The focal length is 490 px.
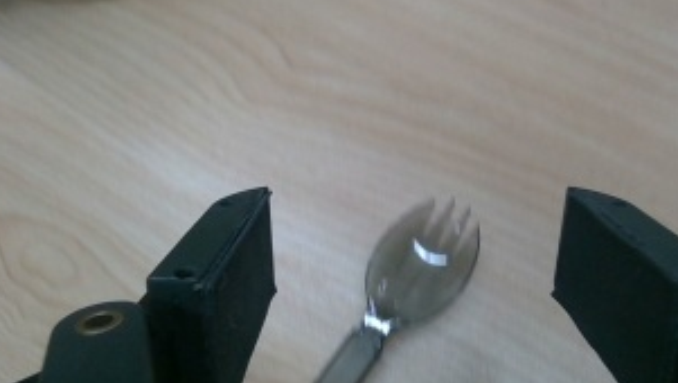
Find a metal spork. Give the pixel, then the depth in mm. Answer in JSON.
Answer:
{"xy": [424, 257], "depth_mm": 164}

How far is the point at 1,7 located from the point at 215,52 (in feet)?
0.392

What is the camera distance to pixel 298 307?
0.526 feet

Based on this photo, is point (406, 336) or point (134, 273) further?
point (134, 273)

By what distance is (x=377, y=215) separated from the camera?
175 millimetres

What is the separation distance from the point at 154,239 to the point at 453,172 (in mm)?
111

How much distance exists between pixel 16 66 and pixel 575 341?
10.06 inches

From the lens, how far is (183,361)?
0.235 ft

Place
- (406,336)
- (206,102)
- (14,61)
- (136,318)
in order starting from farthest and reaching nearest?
(14,61) > (206,102) > (406,336) > (136,318)

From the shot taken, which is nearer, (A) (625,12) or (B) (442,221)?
(B) (442,221)

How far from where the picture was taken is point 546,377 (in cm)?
14.1

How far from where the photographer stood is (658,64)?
0.201 meters

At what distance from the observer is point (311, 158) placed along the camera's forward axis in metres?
0.190

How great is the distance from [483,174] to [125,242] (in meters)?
0.131

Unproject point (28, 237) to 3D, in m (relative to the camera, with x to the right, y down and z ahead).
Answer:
(-0.111, 0.017, 0.183)

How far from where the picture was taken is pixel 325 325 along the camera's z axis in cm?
15.7

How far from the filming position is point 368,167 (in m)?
0.186

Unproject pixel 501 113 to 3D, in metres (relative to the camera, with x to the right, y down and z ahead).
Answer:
(0.066, -0.032, 0.194)
